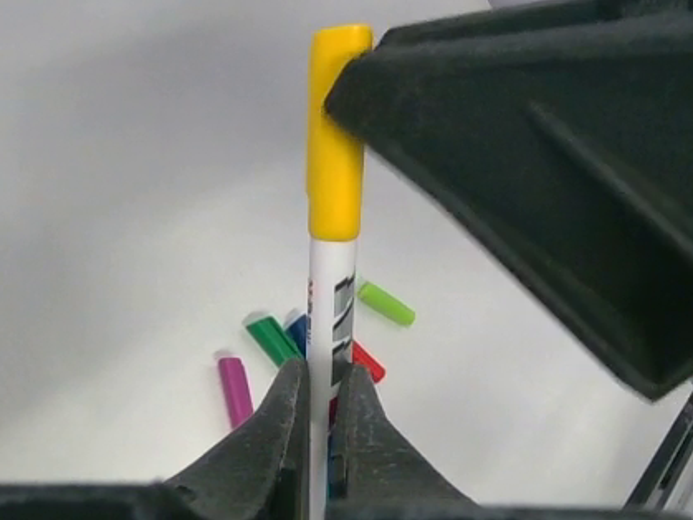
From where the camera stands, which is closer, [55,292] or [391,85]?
[391,85]

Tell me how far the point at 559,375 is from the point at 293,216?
0.25 metres

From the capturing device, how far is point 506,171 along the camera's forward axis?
11.2 centimetres

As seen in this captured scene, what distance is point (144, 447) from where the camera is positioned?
0.29 m

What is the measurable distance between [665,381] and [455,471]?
305 millimetres

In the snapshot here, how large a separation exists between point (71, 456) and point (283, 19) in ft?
1.01

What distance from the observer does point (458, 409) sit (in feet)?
1.36

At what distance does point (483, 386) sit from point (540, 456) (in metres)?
0.07

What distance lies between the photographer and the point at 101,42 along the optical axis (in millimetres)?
352

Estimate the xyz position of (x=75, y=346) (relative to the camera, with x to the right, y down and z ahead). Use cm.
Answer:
(-12.0, 3.9, 28.6)

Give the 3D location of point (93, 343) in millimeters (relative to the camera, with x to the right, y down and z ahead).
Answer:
(-114, 38, 292)

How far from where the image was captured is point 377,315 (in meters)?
0.40

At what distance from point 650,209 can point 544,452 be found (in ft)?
1.27

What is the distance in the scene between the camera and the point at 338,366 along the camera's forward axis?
13.7cm

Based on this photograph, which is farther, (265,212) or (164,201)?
(265,212)

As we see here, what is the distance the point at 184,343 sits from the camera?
1.044ft

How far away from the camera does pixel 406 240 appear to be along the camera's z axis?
0.44 metres

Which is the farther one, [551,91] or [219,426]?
[219,426]

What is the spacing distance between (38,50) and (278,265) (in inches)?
6.36

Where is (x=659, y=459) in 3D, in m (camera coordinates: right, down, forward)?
(0.269, 0.172, 0.540)

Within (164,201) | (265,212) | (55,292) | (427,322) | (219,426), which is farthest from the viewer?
(427,322)

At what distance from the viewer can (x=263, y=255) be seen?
36.5 centimetres

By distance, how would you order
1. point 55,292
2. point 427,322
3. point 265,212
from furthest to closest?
point 427,322 → point 265,212 → point 55,292
